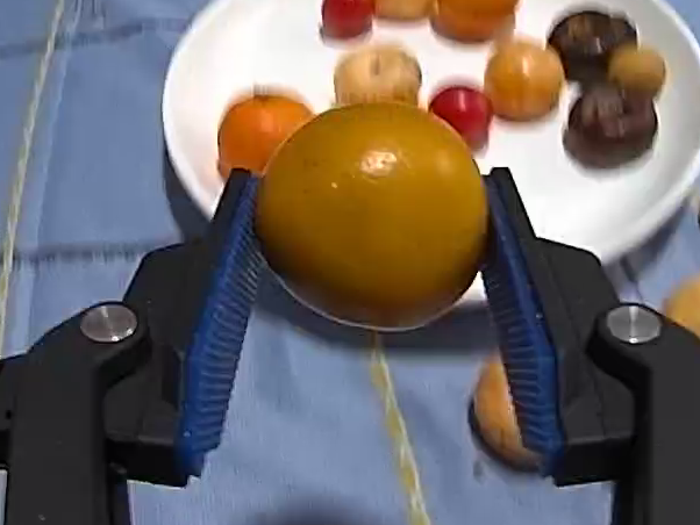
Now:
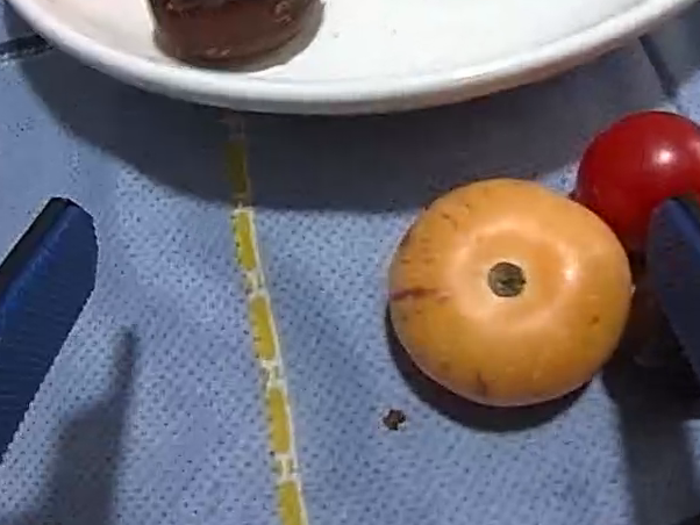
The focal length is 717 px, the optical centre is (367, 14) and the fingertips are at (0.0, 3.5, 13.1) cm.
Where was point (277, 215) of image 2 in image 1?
[397, 358]
